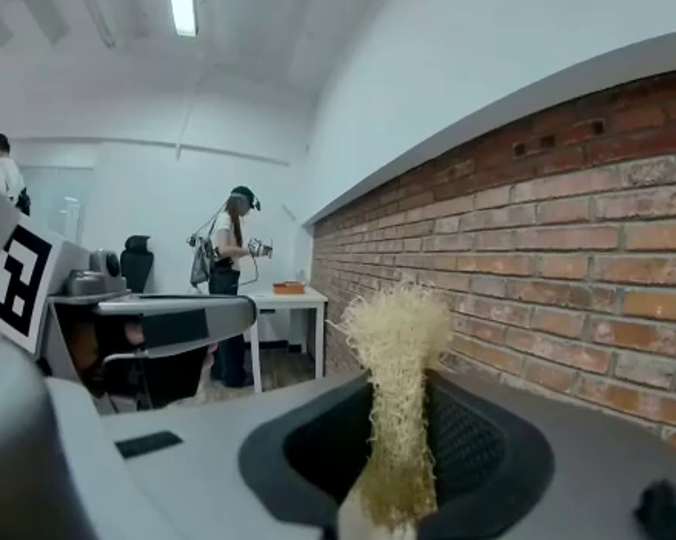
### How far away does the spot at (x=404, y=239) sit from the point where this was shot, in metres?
about 0.902 metres

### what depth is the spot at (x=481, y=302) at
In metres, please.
about 0.529 metres

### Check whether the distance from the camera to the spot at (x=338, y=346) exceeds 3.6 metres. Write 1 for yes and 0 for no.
0

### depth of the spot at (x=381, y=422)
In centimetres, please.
about 9.5 centimetres

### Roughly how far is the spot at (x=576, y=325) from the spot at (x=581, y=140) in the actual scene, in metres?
about 0.389 metres

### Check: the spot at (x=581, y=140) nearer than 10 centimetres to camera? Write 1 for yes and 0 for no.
0

